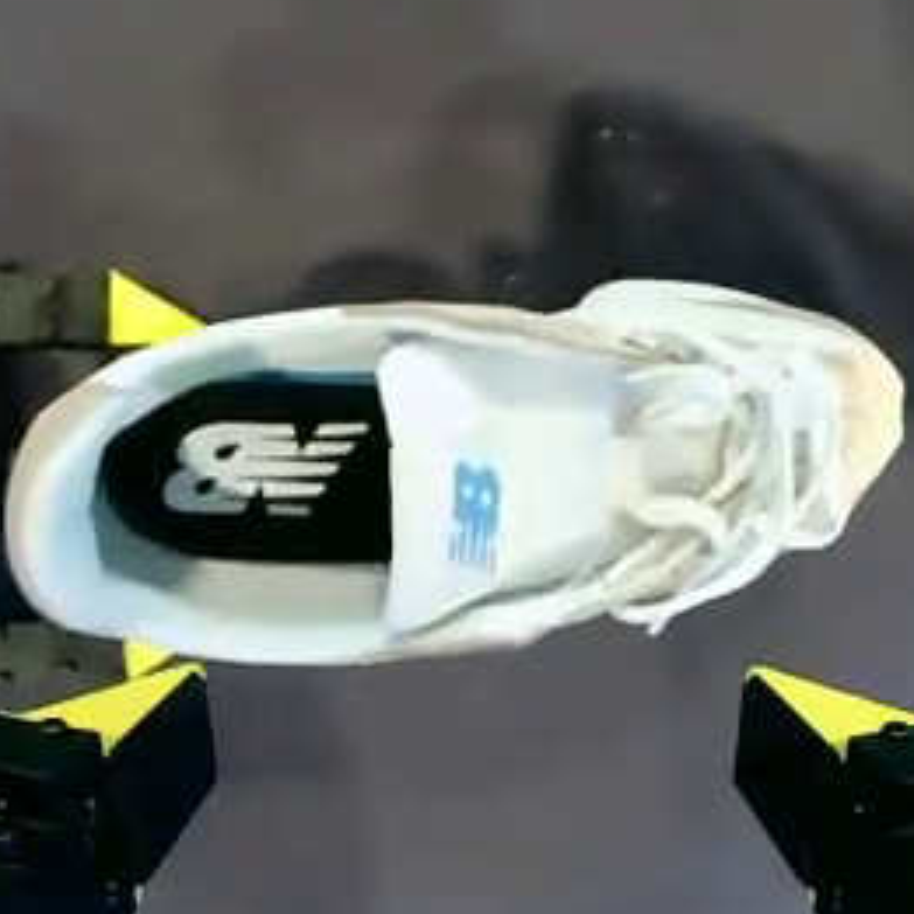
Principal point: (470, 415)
Question: Camera-frame coordinates of the black insole (x right, y down, z forward), in cm?
Answer: (-6.3, 1.5, 20.9)

Question: Relative to the camera, where is the shoe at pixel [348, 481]? Axes are x right, y down, z forward; units are cm.
Answer: (-3.9, 2.0, 21.7)

